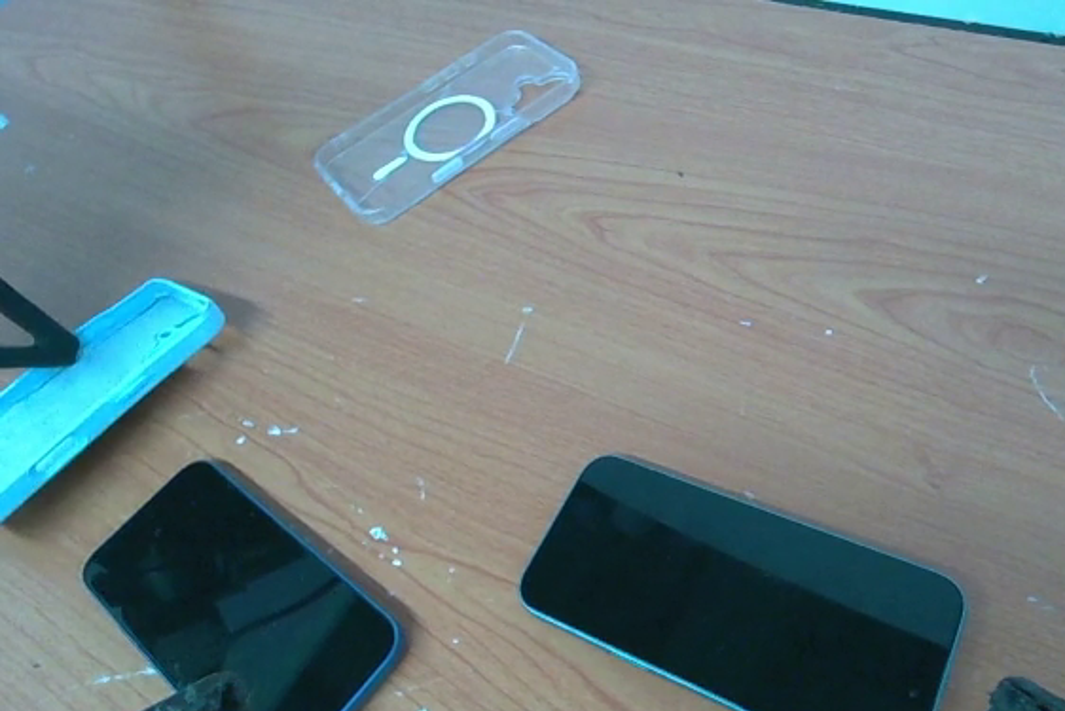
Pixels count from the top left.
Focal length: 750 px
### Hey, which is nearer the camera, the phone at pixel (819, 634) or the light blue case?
phone

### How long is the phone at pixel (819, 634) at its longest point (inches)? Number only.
5.8

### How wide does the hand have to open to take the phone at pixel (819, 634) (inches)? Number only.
2.8

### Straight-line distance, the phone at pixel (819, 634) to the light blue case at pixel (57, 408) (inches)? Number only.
14.2

